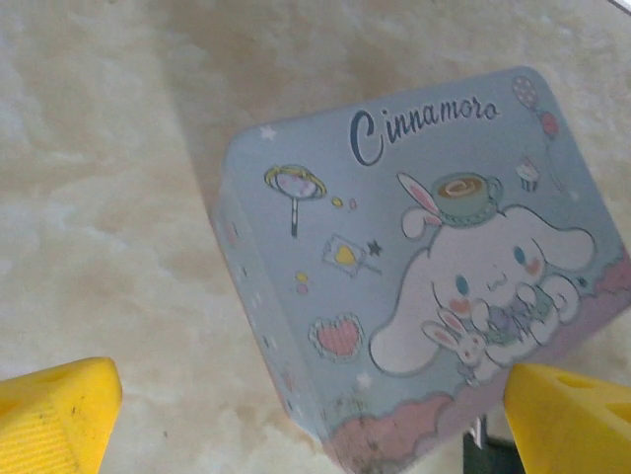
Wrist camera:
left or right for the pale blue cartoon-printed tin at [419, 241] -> Right.
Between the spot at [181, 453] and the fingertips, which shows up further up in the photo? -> The fingertips.
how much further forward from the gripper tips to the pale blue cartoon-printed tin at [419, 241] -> 0.066 metres.
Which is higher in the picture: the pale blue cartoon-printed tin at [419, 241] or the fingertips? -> The pale blue cartoon-printed tin at [419, 241].
